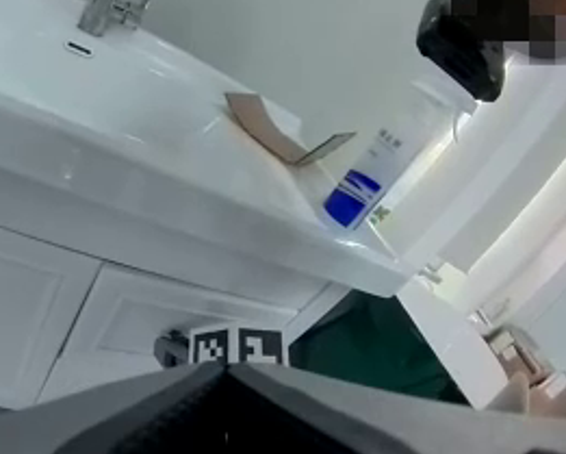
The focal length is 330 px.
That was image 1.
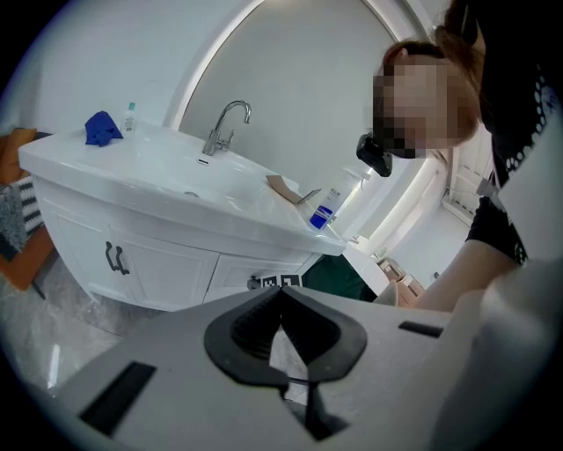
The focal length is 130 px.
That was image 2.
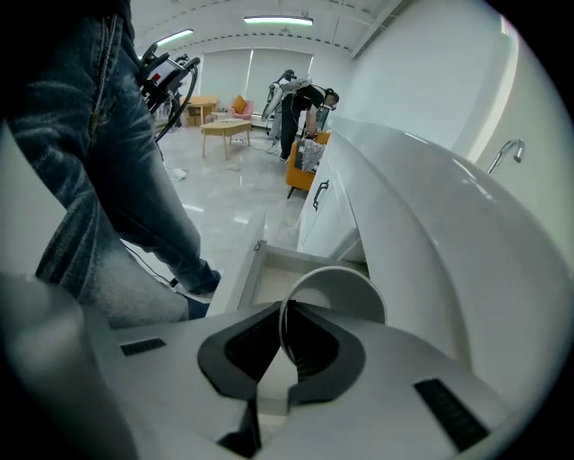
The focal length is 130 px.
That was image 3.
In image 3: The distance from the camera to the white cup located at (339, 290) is 119 mm.
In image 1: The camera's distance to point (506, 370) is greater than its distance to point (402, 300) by 1722 mm.
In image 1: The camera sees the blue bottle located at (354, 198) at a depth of 443 mm.
